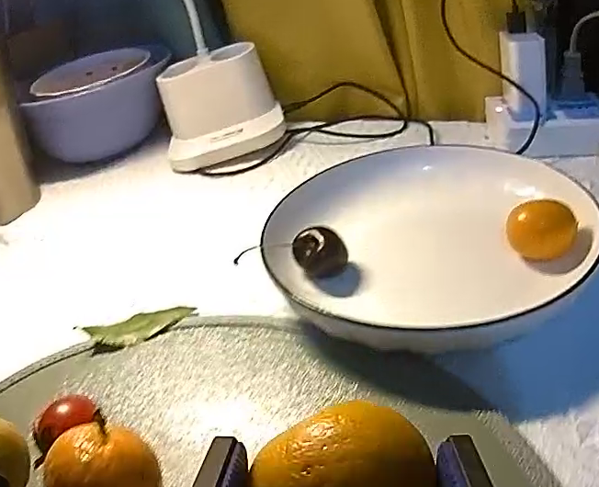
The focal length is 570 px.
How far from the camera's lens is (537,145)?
38.1 cm

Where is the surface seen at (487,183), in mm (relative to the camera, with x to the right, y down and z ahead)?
(114, -38, 333)

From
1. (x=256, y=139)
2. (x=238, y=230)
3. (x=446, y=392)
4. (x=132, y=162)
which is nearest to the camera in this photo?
(x=446, y=392)

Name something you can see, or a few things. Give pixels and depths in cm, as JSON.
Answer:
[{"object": "small orange", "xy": [542, 228], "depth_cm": 26.2}, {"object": "bowl", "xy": [588, 269], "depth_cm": 22.4}, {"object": "dark cherry", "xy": [319, 251], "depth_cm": 28.2}]

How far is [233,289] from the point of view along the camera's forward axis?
12.26 inches

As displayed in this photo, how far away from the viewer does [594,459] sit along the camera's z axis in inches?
6.99

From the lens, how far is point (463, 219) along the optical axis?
0.319m

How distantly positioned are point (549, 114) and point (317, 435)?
0.357 m

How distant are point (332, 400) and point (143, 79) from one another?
0.354 metres

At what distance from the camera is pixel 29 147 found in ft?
1.494

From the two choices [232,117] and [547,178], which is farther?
[232,117]

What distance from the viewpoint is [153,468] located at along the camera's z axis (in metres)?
0.185

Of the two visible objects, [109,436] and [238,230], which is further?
[238,230]

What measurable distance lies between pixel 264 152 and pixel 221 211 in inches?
3.76

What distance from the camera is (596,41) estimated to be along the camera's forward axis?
14.59 inches

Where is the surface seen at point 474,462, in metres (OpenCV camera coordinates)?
(0.033, 0.042, 0.100)

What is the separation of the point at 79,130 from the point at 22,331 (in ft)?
0.728

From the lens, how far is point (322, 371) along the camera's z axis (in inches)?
9.56
